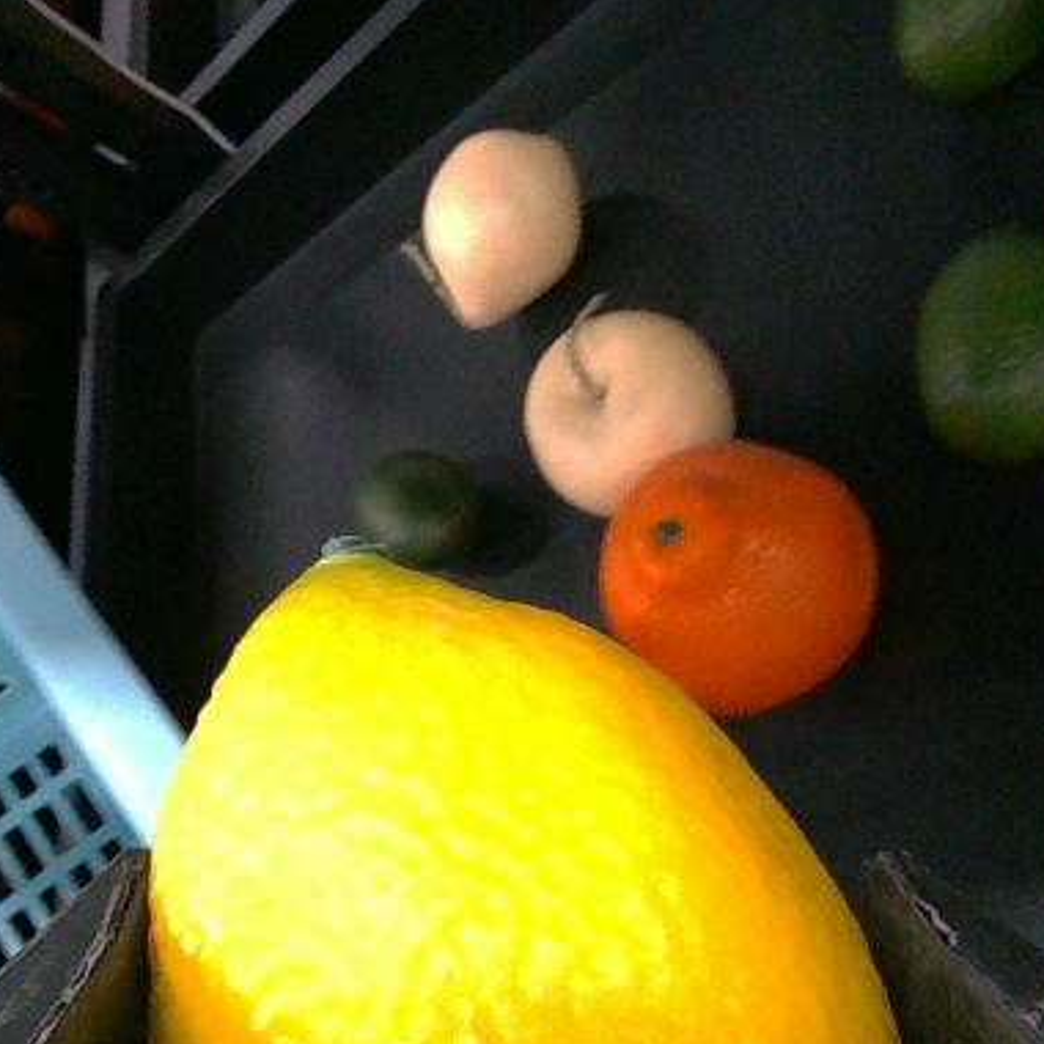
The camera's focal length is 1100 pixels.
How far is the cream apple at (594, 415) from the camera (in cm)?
43.3
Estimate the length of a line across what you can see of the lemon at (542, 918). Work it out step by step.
Physical span ~ 5.4 cm
Edges: (152, 918), (853, 918)
Span in pixels = 853 - 152 = 701 px
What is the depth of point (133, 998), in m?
0.085
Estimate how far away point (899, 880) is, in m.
0.092
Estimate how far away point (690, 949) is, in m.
0.073
